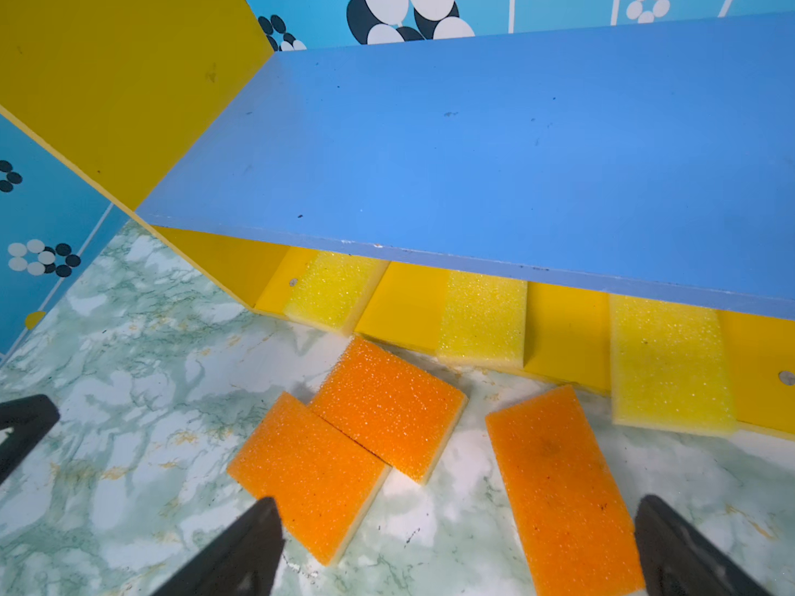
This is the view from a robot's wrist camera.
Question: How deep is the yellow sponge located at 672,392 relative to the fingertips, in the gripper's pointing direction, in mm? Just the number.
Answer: 132

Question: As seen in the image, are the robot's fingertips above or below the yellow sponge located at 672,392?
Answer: below

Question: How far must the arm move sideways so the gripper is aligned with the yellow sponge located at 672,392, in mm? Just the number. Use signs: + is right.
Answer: 149

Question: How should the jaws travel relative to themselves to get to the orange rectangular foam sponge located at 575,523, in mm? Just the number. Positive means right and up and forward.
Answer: [79, -122, 84]

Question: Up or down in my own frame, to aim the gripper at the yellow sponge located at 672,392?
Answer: down

